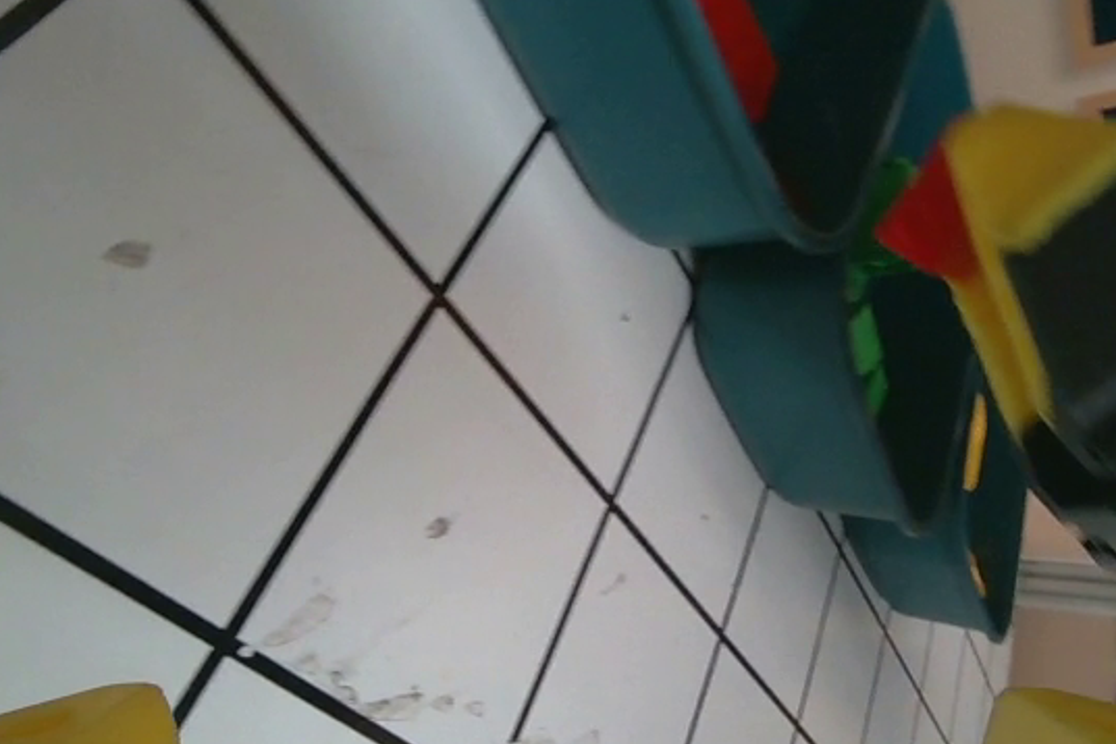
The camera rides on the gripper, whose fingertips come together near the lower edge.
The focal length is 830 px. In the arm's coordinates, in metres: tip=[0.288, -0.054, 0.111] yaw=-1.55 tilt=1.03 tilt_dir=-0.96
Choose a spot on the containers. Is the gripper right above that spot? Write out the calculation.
Containers: pixel (780, 381)
Spot straight below the gripper: (138, 619)
Offset right in the picture: about 0.211 m
Offset up in the picture: about 0.059 m
Picture right, in the arm's axes = (cos(yaw), sin(yaw)) = (cos(-1.55), sin(-1.55)) = (0.021, -1.000)
Picture up, in the arm's axes = (-sin(yaw), cos(yaw)) = (1.000, 0.021)
Move = offset right * picture right + offset up * picture up = 0.211 * (0.021, -1.000) + 0.059 * (1.000, 0.021) = (0.063, -0.210) m
Target = tip + move = (0.288, -0.054) + (0.063, -0.210) = (0.351, -0.264) m
Length of the move = sqrt(0.063^2 + (-0.210)^2) = 0.219 m
Lined up (within 0.02 m)? 0.219 >= 0.02, so no
